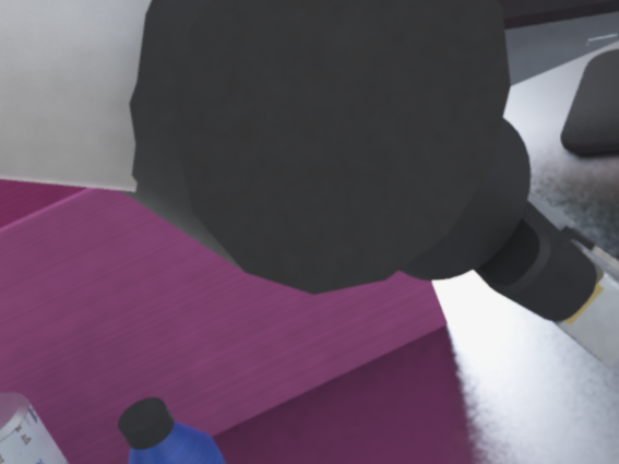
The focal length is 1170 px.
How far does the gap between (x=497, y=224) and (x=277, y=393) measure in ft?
1.588

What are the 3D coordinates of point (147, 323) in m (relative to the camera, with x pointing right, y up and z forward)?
(-0.112, -0.064, 0.809)

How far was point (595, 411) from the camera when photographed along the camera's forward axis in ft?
2.444

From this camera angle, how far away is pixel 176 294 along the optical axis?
80.5 centimetres

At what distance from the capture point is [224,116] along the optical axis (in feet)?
0.948

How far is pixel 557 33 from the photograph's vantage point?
7.251 feet

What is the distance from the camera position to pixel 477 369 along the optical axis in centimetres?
81.9

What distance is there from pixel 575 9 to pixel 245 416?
0.454 meters

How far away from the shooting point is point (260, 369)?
84.9 centimetres

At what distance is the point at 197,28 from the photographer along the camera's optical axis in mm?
279

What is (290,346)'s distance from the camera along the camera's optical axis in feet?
2.779

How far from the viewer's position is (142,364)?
82.2 centimetres

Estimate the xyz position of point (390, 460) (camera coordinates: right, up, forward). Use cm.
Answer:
(5.4, -15.2, 77.6)

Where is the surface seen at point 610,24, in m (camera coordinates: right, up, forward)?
(0.561, 0.386, 2.160)
